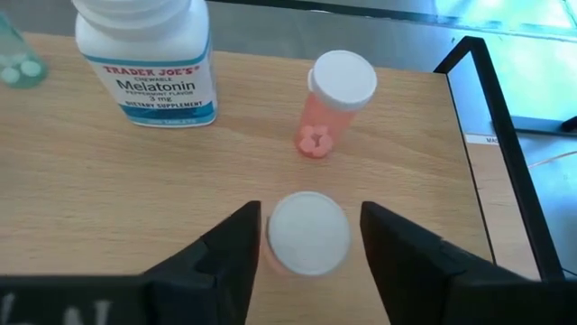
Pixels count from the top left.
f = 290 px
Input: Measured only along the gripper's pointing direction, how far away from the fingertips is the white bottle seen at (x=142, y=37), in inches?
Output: about 1.0 in
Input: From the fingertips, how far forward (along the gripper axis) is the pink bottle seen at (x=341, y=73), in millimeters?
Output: about 25 mm
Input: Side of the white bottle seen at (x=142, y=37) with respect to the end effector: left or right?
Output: left
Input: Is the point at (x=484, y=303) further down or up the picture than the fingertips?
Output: down
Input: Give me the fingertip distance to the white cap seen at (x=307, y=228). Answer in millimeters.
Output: about 22 mm
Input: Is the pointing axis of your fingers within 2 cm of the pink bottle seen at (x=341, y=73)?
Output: no
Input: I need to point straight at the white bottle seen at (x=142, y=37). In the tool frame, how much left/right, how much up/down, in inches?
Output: left: 2.6 in and up: 2.4 in
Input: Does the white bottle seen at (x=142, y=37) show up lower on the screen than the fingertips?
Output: no
